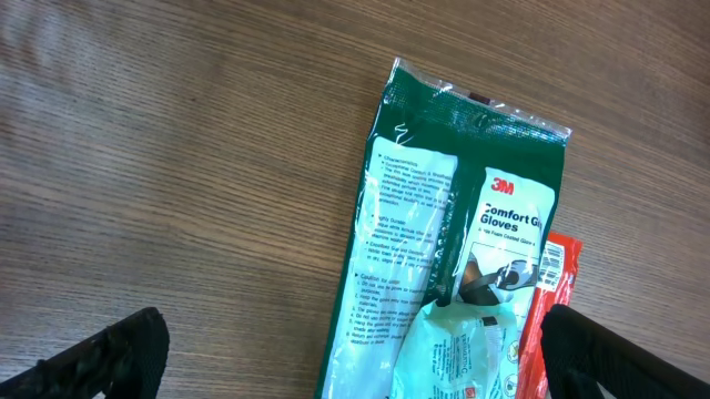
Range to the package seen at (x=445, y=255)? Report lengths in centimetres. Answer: Approx. 21.2 cm.
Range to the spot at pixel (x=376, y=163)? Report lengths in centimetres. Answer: Approx. 20.1 cm.
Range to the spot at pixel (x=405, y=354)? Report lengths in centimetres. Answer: Approx. 18.8 cm.
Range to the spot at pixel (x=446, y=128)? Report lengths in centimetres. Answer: Approx. 21.3 cm.
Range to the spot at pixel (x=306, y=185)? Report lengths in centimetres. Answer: Approx. 20.3 cm.
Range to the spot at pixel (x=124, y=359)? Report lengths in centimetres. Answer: Approx. 7.2 cm.
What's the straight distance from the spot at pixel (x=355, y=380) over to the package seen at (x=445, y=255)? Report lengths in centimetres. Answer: Approx. 8.6 cm.
